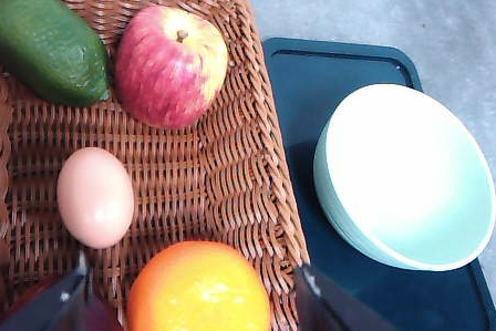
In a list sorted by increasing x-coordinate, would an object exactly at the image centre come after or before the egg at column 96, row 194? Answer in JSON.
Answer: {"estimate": "after"}
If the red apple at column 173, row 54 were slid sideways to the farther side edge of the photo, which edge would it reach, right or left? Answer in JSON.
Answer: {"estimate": "right"}
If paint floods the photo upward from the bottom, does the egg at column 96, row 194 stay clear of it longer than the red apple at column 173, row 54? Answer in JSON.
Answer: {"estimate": "no"}
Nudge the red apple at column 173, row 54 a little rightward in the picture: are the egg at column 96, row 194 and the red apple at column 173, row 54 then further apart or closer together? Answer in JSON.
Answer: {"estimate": "further apart"}
